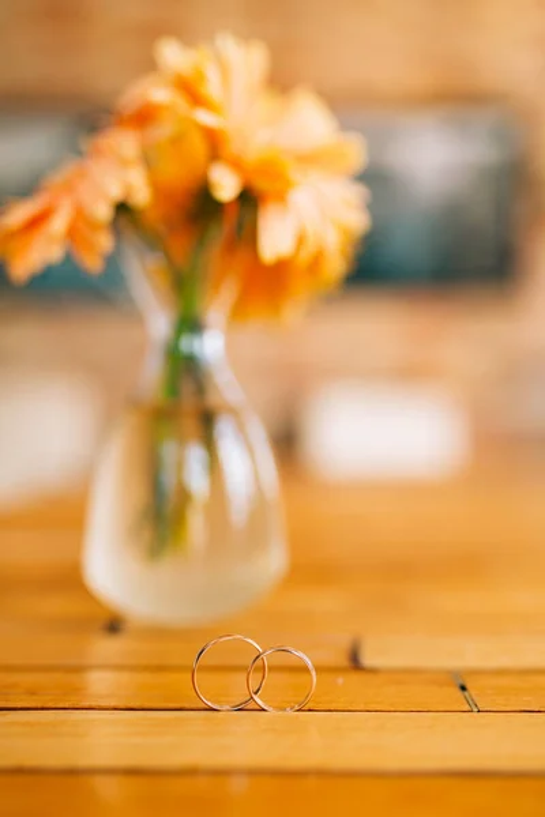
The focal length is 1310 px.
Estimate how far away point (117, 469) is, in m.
0.44
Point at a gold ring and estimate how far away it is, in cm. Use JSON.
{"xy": [196, 665], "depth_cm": 38.5}
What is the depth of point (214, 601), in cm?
43.2
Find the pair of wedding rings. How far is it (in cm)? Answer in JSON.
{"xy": [250, 676], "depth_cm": 38.3}
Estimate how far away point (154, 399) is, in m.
0.44
